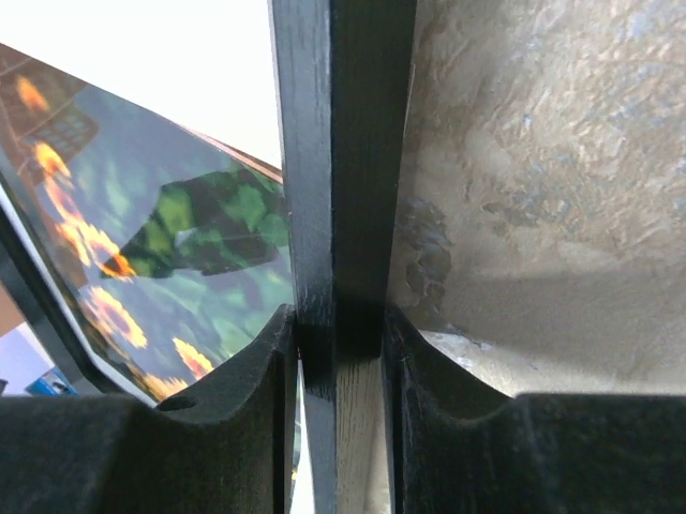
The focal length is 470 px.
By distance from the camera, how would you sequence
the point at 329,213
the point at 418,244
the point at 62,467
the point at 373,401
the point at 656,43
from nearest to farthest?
the point at 62,467 → the point at 656,43 → the point at 329,213 → the point at 418,244 → the point at 373,401

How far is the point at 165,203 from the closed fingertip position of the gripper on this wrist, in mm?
94

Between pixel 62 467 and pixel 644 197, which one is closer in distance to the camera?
pixel 62 467

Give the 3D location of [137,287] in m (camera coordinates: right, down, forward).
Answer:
(-0.116, 0.017, 0.263)

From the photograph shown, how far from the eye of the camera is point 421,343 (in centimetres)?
10.6

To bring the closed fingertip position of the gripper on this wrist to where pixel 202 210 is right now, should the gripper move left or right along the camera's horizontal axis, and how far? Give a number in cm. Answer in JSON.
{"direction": "left", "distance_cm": 5.4}

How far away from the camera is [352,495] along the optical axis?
0.188 metres

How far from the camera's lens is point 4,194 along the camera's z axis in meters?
0.306

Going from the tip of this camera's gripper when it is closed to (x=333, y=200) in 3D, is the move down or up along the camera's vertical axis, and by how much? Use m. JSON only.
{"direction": "up", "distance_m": 0.030}

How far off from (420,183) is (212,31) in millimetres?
69

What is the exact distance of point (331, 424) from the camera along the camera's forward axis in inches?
5.90

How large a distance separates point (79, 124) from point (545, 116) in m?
0.188

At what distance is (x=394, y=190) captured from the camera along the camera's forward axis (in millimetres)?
115

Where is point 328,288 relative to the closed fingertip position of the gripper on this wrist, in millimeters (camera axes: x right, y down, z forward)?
(-3, -10, -34)

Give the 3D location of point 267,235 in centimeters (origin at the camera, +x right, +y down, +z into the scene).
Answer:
(-2.7, -0.8, 16.6)

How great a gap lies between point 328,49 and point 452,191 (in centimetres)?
4.5

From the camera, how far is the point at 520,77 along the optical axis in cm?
8.8

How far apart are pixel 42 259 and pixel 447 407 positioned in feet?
1.182

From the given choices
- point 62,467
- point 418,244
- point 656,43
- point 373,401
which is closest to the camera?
point 62,467

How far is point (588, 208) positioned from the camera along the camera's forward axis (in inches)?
3.68

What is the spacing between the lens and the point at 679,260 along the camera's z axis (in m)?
0.089

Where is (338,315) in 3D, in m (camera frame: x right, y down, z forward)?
(-0.001, 0.015, 0.120)

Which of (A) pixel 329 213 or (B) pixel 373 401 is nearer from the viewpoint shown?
(A) pixel 329 213

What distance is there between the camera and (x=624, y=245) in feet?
0.308

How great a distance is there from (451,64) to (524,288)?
0.183 feet

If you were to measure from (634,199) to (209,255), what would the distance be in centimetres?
15.5

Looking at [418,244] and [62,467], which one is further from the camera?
[418,244]
